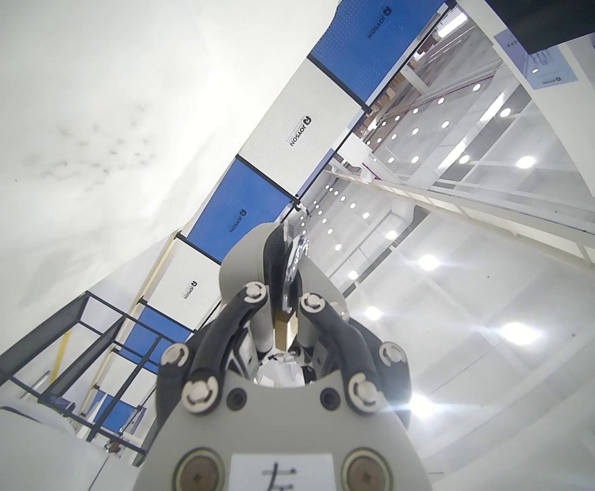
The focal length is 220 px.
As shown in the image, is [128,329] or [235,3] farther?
[128,329]

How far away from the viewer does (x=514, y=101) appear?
4.054 meters

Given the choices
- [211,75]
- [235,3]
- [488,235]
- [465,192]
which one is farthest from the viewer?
[465,192]

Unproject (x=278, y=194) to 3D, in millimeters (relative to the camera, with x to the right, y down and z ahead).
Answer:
(-138, -691, 2998)

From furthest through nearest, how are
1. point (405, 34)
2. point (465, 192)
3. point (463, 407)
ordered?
point (465, 192) > point (463, 407) > point (405, 34)

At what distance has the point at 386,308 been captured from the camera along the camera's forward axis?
5.395m

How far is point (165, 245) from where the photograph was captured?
3159mm

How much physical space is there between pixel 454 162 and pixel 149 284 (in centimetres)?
706.7

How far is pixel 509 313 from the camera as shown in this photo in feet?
11.679

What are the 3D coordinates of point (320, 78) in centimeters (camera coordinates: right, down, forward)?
(36.2, -192.2, 248.7)

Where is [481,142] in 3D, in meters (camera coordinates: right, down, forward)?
(4.219, -2.267, 4.599)

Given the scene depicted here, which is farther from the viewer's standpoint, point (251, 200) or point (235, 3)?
point (251, 200)

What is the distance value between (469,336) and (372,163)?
5.219 metres

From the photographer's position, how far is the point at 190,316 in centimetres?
394.2

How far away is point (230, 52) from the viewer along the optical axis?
20.8 centimetres

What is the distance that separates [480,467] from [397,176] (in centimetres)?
670.6

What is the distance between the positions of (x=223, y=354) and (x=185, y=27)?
0.201 m

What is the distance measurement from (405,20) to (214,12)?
3.315m

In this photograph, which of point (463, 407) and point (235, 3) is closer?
point (235, 3)

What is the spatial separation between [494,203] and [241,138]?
5.308 meters

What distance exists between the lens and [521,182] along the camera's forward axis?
3.633 metres

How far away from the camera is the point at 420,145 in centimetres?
632.2

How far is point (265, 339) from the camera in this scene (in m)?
0.099
